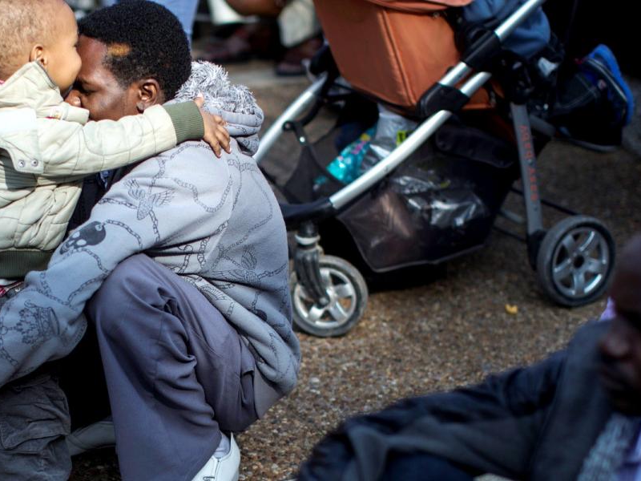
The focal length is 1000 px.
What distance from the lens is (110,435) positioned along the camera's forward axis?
268 cm

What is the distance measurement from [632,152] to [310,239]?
288 cm

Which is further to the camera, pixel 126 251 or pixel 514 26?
pixel 514 26

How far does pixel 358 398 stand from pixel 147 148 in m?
1.26

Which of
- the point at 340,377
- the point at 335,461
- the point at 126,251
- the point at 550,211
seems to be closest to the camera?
the point at 335,461

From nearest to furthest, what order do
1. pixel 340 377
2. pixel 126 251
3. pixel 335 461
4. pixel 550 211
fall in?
1. pixel 335 461
2. pixel 126 251
3. pixel 340 377
4. pixel 550 211

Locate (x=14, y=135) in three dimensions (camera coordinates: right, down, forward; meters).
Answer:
(-0.66, -0.23, 2.15)

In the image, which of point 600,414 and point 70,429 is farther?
point 70,429

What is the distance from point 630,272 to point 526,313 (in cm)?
245

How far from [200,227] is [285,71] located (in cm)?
441

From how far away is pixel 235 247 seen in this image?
2384mm

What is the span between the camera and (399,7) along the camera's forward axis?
3286 millimetres

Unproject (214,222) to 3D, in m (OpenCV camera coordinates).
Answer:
(-0.24, -0.04, 2.30)

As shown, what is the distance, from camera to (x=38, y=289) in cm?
210

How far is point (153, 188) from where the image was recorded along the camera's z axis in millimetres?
2241

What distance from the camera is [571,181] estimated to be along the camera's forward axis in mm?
5201

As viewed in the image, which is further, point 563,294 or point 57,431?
point 563,294

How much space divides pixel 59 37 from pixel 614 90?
87.8 inches

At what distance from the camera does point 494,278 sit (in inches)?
161

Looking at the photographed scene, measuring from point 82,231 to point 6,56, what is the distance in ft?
1.45

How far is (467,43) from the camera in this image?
11.2 feet

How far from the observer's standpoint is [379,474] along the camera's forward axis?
1.56 metres

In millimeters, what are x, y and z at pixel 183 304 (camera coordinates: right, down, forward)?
(-306, 143, 2241)
